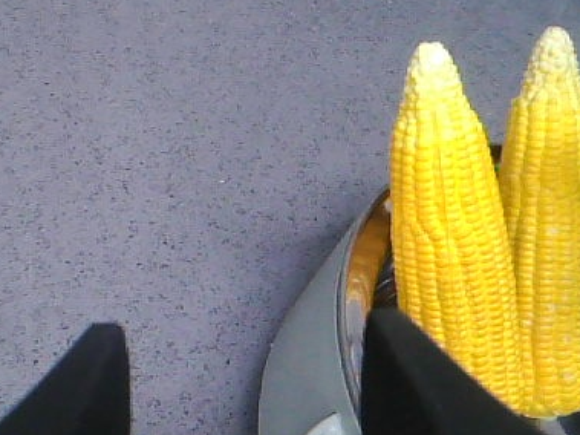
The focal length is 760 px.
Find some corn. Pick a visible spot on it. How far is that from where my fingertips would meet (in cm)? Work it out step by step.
Where the fingertips would meet: pixel (244, 366), depth ≈ 12.0 cm
Corn: pixel (550, 163), depth ≈ 34.1 cm
Ahead = object depth - fingertip depth = 34.1 - 12.0 = 22.1 cm
Right of the fingertips ≈ 13.7 cm
Down from the fingertips ≈ -3.6 cm
Distance = sqrt(ahead^2 + right^2 + down^2) = sqrt(22.1^2 + 13.7^2 + (-3.6)^2) = 26.2 cm
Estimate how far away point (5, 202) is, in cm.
45.3
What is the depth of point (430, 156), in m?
0.301
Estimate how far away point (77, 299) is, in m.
0.424
